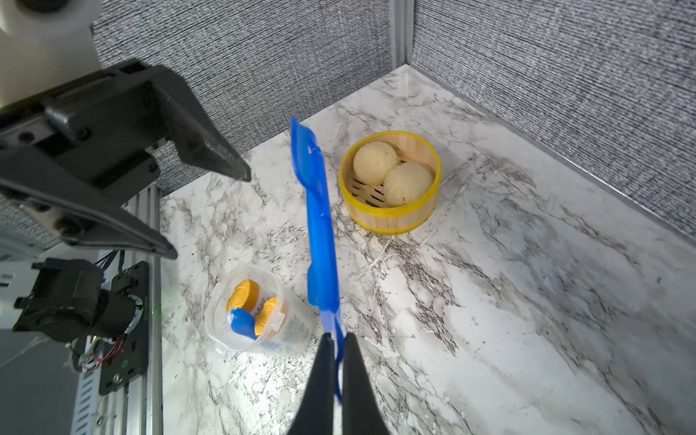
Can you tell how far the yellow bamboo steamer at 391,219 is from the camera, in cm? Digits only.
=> 36.4
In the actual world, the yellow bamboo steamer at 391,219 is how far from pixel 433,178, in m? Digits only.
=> 0.093
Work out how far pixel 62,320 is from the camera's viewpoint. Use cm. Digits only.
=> 33.2
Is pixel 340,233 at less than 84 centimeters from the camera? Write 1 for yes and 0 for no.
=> 1
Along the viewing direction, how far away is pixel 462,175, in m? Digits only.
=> 0.435
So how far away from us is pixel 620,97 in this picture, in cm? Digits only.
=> 33.0
